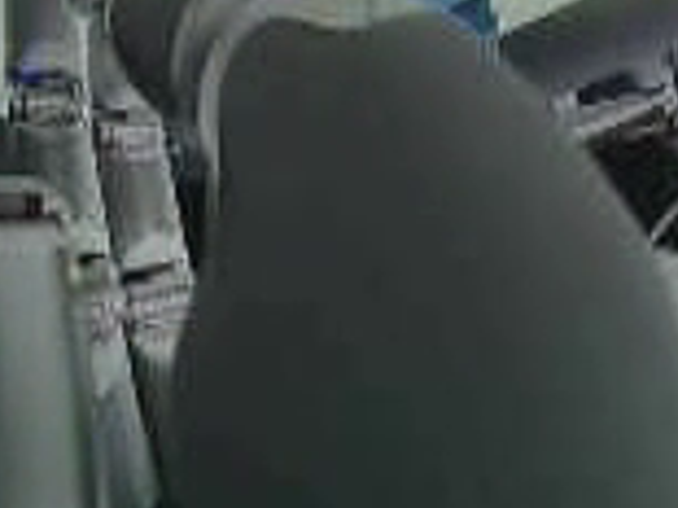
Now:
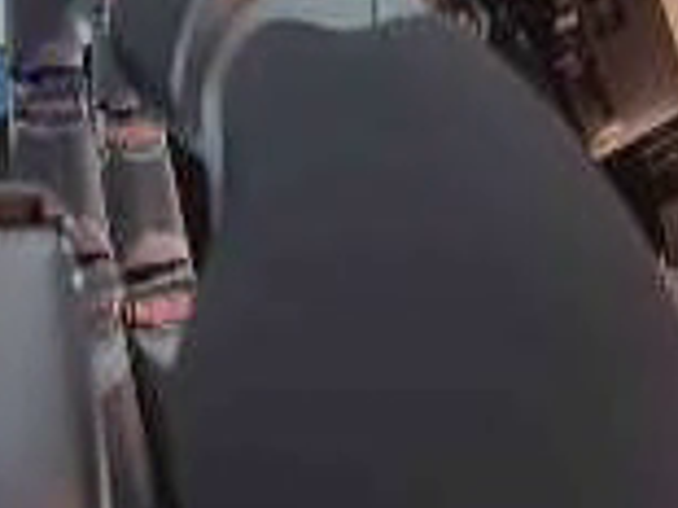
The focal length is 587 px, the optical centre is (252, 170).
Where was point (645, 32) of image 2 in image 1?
out of view
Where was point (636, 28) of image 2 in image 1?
out of view
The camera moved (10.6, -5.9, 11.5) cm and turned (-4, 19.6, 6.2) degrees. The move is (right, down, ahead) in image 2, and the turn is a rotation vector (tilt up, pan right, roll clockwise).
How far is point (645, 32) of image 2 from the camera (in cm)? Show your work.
Match in image 1: out of view, so can't triangulate
Depth ≈ 137.8 cm
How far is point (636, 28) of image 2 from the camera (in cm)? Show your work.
Match in image 1: out of view, so can't triangulate
Depth ≈ 137.5 cm
